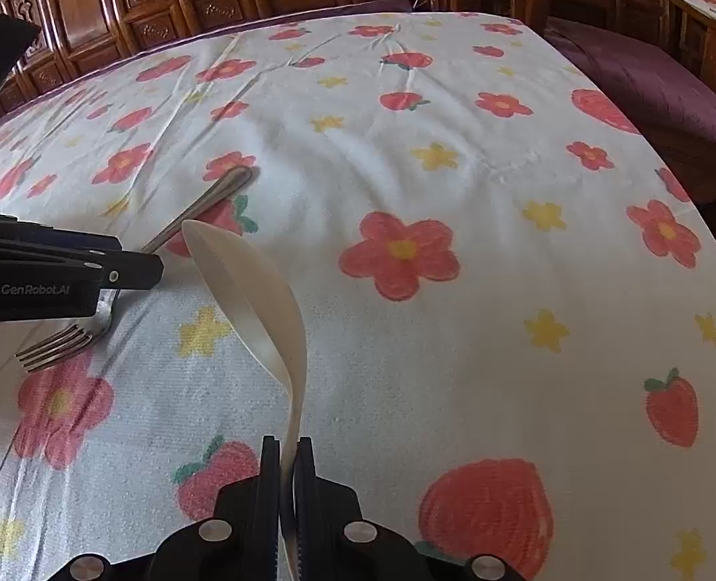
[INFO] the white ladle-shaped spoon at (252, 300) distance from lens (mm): 129
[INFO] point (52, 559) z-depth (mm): 106
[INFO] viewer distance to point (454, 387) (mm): 149
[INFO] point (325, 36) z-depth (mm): 426
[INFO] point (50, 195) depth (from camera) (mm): 282
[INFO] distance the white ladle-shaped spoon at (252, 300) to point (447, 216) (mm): 119
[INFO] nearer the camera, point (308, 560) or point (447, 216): point (308, 560)
